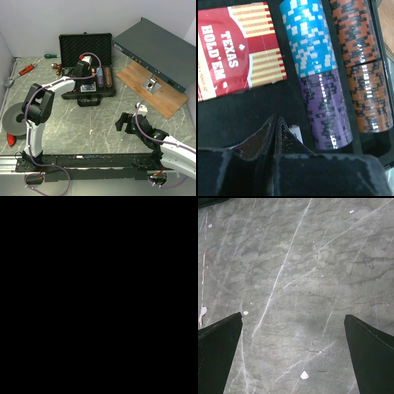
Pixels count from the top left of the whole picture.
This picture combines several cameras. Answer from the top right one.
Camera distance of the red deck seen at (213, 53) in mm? around 128 mm
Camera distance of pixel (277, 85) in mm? around 154 mm
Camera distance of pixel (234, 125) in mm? around 141 mm
